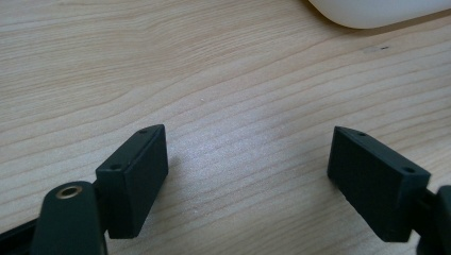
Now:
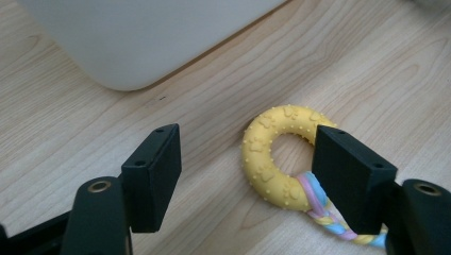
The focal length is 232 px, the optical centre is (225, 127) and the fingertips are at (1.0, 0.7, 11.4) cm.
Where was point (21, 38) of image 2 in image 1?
out of view
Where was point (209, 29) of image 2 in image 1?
out of view
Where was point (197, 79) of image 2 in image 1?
[428, 39]
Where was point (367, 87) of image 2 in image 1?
out of view
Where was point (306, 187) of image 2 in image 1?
out of view
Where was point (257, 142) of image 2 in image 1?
out of view
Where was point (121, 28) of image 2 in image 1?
out of view
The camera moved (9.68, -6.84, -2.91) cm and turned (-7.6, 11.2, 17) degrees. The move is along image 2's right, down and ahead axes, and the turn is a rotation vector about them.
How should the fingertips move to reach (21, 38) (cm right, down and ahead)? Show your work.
Match in image 1: out of view, so can't triangulate
Depth ≈ 19.0 cm
Right of the camera ≈ -16.9 cm
Down from the camera ≈ -7.4 cm
From the fingertips = (right, down, depth) - fingertips = (-16.9, -7.4, 19.0) - (1.0, 0.7, 11.4) = (-17.9, -8.1, 7.6) cm
Between the fingers? no
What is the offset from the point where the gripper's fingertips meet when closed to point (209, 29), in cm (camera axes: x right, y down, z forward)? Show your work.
Match in image 1: out of view, so can't triangulate
Depth ≈ 16.5 cm
Right of the camera = (x - centre x) * depth / focal length = (209 - 225) * 16.5 / 232 = -1.1 cm
Down from the camera = (y - centre y) * depth / focal length = (29 - 127) * 16.5 / 232 = -7.0 cm
From the fingertips = (right, down, depth) - fingertips = (-1.1, -7.0, 16.5) - (1.0, 0.7, 11.4) = (-2.1, -7.7, 5.1) cm
Between the fingers? no
